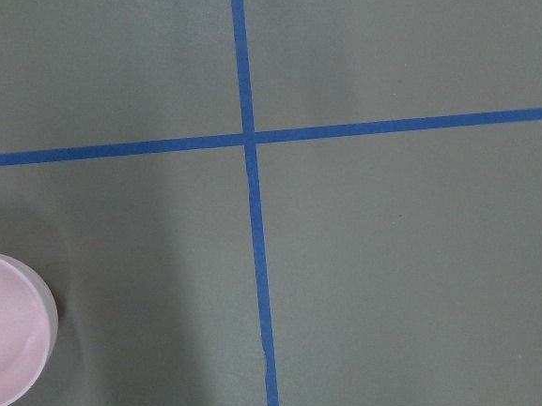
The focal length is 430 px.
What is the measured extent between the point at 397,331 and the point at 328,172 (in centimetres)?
15.7

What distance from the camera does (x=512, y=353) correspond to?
15.69 inches

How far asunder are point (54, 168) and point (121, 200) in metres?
0.062

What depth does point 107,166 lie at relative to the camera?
36.7 centimetres

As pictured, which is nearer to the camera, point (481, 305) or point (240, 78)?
point (240, 78)

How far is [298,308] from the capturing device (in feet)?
1.259

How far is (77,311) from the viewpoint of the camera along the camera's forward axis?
1.222 ft

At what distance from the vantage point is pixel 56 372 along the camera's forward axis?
14.76 inches

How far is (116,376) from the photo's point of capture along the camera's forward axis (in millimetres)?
377

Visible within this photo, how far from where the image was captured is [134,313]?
37.5 centimetres

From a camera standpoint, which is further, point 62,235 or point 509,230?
point 509,230

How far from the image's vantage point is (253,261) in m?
0.379

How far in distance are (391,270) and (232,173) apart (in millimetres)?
165

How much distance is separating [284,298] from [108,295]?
15.2cm

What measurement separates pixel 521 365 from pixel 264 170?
11.76 inches

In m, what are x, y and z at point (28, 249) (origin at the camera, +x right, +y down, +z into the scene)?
(-0.206, 0.040, 0.367)

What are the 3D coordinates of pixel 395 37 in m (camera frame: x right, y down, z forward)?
(0.108, -0.143, 0.376)

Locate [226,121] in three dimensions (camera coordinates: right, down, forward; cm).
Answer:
(-3.8, -7.0, 37.1)

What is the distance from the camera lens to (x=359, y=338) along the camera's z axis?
0.389 meters

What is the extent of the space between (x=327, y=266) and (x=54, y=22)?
12.19 inches
